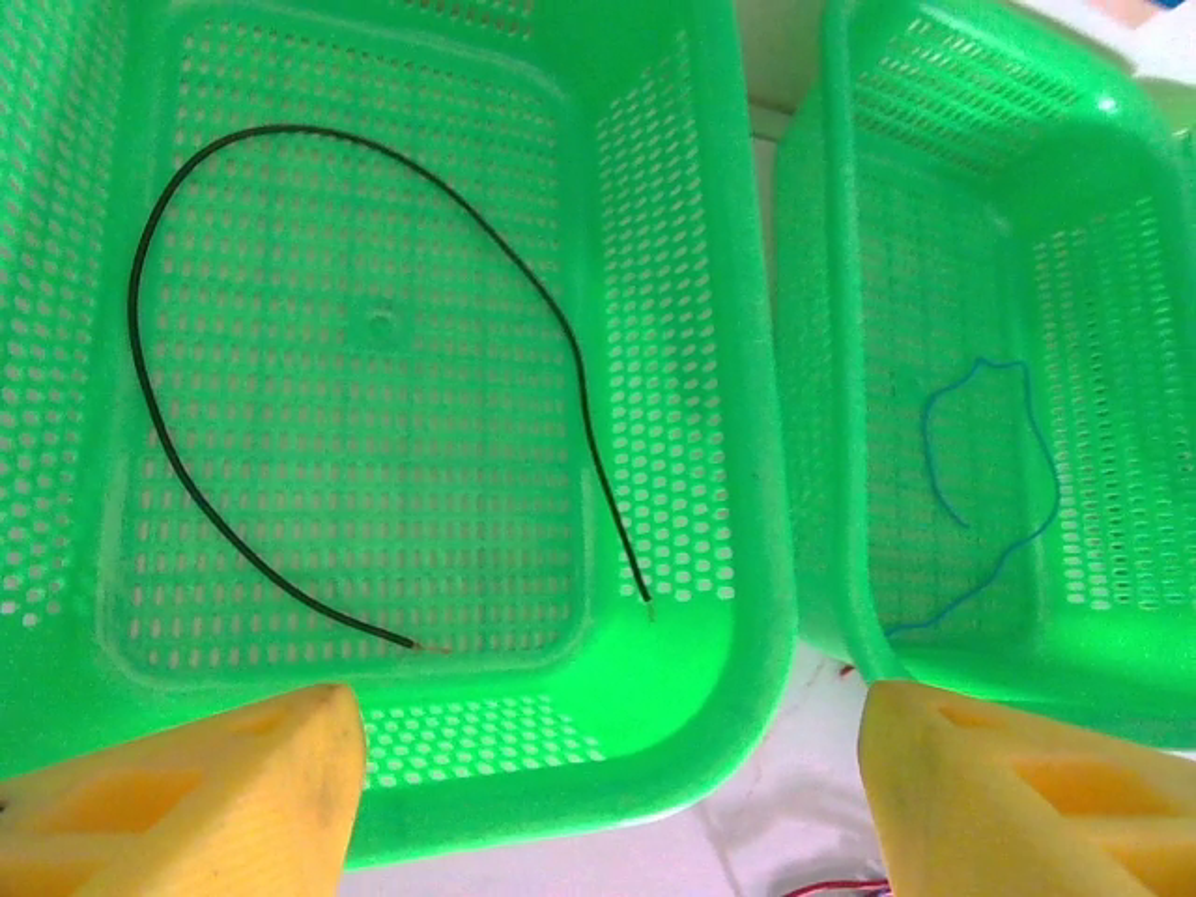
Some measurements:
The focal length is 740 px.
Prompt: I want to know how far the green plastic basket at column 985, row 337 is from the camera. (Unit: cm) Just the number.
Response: 46.7

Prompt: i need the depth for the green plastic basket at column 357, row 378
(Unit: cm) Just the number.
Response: 30.9

